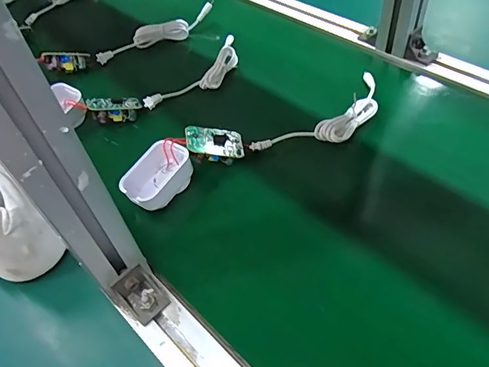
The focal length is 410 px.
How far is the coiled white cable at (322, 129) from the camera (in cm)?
46.1
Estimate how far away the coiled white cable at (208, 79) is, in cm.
54.5
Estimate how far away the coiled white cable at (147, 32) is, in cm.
60.9
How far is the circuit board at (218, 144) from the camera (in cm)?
43.3
